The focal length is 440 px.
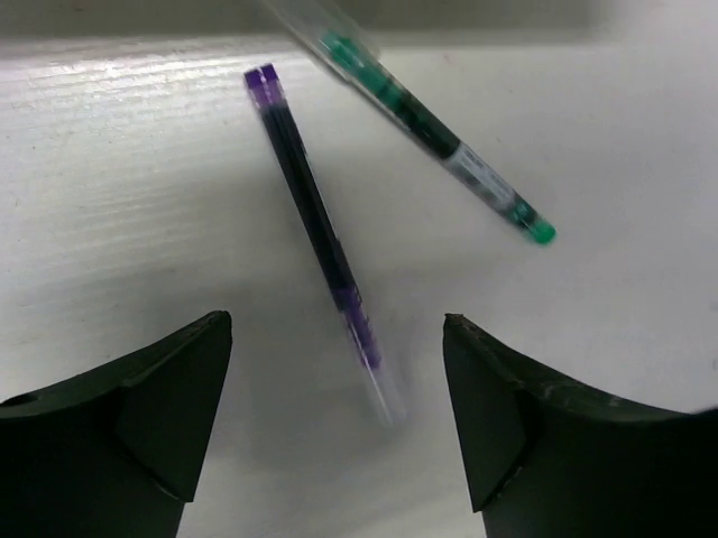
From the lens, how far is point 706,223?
0.683 ft

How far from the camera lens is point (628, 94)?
0.570 feet

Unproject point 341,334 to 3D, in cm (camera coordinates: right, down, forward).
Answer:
(-0.3, 2.4, 17.0)

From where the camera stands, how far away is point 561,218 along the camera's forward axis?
0.599 feet

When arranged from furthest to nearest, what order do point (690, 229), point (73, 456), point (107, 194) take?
point (690, 229)
point (107, 194)
point (73, 456)

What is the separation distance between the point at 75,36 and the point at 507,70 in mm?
136

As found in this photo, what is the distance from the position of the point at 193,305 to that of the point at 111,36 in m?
0.083

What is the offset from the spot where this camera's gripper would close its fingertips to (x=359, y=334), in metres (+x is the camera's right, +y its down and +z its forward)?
(0.009, 0.007, 0.022)

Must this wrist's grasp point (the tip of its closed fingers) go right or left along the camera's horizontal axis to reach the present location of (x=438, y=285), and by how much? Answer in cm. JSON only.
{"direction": "right", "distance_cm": 4.0}

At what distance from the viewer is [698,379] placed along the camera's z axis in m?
0.244

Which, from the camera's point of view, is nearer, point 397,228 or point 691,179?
point 397,228

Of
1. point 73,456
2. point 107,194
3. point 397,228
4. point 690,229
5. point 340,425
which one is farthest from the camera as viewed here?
point 690,229

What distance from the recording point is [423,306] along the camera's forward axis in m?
0.177

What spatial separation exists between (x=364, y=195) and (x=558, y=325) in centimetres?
11.3

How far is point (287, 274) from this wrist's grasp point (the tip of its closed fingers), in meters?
0.024

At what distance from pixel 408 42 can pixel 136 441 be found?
0.138m

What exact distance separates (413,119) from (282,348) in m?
0.094

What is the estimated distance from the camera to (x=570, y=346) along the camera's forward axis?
20.7 centimetres

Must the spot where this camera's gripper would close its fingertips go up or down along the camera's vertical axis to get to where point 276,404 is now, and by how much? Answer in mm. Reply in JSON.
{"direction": "down", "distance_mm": 34}

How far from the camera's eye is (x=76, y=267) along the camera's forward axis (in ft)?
0.446

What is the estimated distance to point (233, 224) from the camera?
0.478 ft

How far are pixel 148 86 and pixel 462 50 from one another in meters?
0.102

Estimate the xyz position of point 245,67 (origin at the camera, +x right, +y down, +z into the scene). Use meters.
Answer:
(-0.032, -0.062, 0.132)

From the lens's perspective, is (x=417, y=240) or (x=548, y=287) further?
(x=548, y=287)

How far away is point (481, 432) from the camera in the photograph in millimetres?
104

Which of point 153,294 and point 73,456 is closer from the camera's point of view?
point 73,456

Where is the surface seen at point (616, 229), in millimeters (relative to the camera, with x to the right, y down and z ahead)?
(118, -19, 193)
